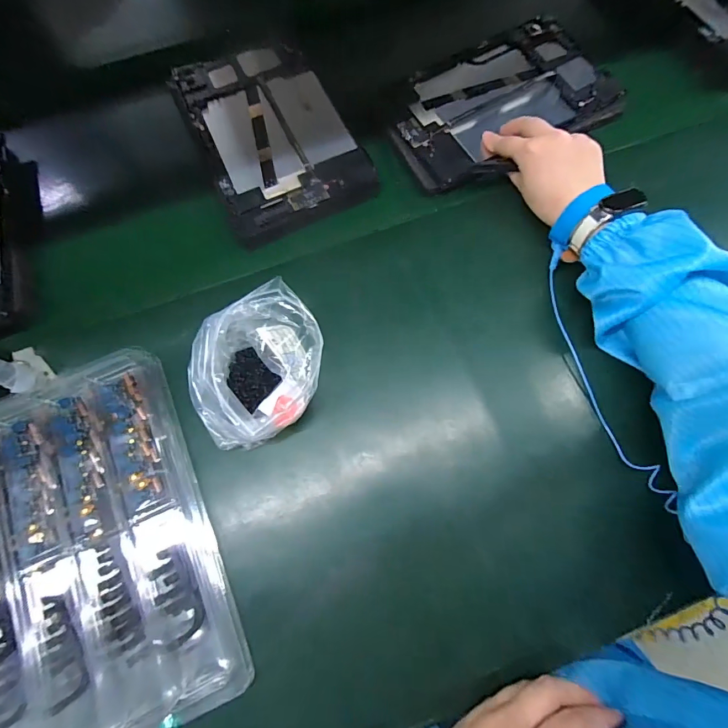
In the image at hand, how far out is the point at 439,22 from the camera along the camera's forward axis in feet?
2.026

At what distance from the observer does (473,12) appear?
23.93 inches

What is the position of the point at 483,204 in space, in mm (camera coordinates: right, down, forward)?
(117, -156, 390)

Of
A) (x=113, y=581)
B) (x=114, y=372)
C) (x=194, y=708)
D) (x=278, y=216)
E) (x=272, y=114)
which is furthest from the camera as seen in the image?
(x=272, y=114)

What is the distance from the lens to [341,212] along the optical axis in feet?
1.310

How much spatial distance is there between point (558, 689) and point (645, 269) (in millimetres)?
296

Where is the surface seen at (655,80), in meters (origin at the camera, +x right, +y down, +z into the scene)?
(0.365, -0.355, 0.499)

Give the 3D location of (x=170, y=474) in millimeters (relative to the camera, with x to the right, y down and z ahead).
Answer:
(-158, 90, 325)

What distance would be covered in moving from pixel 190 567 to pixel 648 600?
349 millimetres

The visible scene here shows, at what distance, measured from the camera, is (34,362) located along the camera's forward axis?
14.46 inches

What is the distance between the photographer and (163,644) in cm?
28.8

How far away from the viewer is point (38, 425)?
33.3 centimetres

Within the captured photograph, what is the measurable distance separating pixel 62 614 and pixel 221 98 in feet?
1.668

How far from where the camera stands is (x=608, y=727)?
237mm

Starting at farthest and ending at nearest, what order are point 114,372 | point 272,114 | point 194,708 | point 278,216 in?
point 272,114
point 278,216
point 114,372
point 194,708

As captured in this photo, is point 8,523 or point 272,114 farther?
point 272,114

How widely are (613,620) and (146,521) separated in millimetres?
365

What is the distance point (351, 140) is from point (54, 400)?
37.0cm

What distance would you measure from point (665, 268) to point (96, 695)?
504 mm

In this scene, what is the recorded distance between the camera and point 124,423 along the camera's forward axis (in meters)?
0.332

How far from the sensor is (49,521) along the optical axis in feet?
1.025

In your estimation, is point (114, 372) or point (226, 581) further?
point (114, 372)

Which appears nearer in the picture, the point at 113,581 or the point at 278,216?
the point at 113,581
